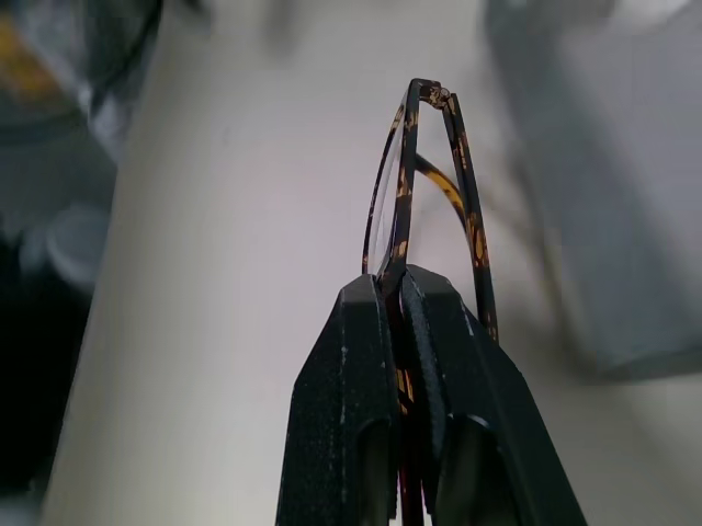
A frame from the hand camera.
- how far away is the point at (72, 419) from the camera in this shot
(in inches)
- 6.4 inches.
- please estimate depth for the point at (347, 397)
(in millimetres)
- 60 millimetres.
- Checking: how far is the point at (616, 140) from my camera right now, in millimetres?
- 161 millimetres.
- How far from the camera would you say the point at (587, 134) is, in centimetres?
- 16.6 centimetres.
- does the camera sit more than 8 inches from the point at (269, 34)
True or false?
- True.
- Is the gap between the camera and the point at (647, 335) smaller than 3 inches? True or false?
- False.
